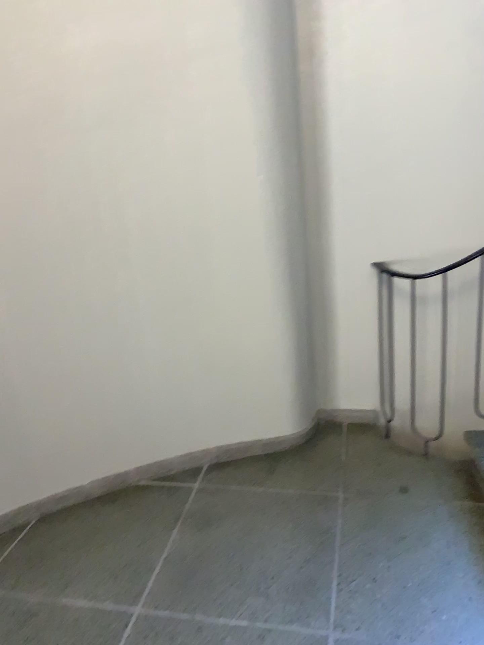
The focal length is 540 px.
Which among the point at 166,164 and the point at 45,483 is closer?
the point at 166,164

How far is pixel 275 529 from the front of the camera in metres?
2.23

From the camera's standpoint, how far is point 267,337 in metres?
2.64

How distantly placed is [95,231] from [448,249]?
1.69 metres

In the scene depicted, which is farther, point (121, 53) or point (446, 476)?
point (446, 476)

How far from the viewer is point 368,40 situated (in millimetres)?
2439

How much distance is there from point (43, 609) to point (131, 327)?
1.16 m

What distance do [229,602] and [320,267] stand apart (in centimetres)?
162

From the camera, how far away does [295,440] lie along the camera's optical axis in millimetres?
2861

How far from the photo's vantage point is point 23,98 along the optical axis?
2066mm

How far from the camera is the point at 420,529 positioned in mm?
2158

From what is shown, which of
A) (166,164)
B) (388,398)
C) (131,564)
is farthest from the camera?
(388,398)

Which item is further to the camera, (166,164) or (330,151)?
(330,151)

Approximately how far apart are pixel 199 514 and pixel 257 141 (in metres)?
1.67

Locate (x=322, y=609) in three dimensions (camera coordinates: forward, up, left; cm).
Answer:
(184, -101, -28)

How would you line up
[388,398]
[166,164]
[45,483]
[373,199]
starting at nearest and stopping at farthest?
[166,164], [45,483], [373,199], [388,398]

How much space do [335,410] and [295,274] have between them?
85 cm

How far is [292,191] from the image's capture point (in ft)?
8.28

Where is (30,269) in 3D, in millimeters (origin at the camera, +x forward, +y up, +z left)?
(2230, 190, 874)

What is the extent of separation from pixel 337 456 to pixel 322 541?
64 centimetres

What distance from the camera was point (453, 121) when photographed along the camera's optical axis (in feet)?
8.09

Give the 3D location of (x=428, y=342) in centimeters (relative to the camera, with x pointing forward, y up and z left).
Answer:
(281, -14, -98)

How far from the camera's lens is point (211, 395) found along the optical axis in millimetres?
2682
